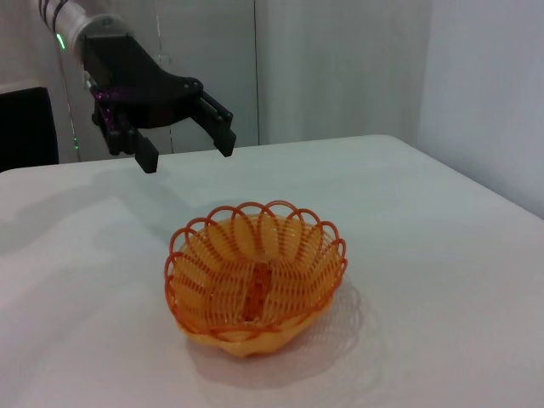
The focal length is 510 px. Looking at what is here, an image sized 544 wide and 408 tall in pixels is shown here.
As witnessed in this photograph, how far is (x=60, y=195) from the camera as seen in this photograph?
61.9 centimetres

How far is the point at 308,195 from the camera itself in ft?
2.095

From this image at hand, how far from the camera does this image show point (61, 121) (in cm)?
160.1

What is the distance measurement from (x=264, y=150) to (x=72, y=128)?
105.8 cm

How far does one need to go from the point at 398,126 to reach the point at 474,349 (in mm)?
590

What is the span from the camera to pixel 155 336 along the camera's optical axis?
0.392 meters

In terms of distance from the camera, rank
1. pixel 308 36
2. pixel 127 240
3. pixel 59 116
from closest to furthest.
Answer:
pixel 127 240 < pixel 308 36 < pixel 59 116

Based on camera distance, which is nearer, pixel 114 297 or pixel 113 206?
pixel 114 297

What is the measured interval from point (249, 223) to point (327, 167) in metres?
0.286

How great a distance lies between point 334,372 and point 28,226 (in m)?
0.367

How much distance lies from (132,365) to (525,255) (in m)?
0.386

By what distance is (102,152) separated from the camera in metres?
1.683

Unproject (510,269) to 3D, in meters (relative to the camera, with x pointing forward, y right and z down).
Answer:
(0.492, 0.220, 0.060)

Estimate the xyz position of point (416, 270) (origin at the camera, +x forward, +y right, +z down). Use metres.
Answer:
(0.485, 0.131, 0.061)

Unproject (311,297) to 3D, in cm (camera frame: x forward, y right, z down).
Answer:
(41.5, 2.7, 7.4)

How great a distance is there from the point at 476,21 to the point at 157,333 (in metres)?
0.581

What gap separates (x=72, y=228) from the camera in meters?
0.546

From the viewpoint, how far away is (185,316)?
1.211 feet

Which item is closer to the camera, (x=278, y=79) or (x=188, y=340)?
(x=188, y=340)

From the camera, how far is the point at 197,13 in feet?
5.140

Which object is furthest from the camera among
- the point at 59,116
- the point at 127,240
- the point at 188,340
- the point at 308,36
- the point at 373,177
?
the point at 59,116

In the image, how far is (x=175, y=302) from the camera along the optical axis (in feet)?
1.243
